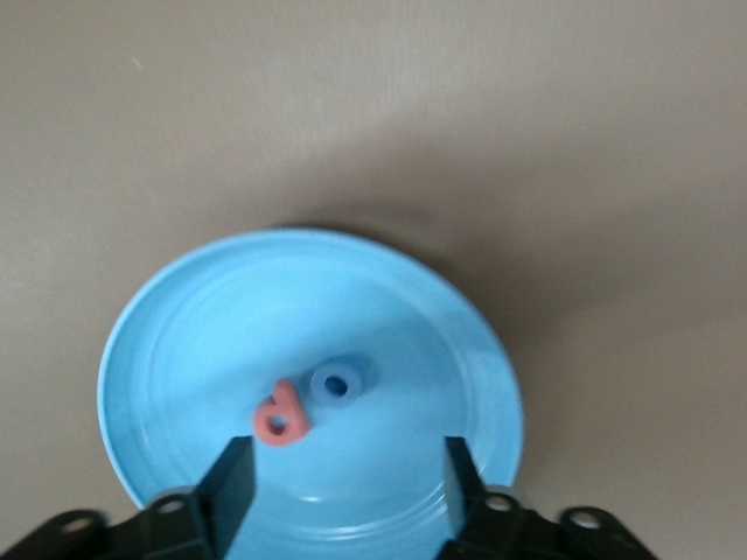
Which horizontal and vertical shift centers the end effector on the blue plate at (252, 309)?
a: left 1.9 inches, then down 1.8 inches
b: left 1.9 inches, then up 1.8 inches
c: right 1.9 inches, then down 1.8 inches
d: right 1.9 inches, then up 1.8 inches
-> b: left 1.9 inches, then up 1.8 inches
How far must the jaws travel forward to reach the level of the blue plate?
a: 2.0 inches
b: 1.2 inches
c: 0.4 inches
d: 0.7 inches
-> a: 2.0 inches
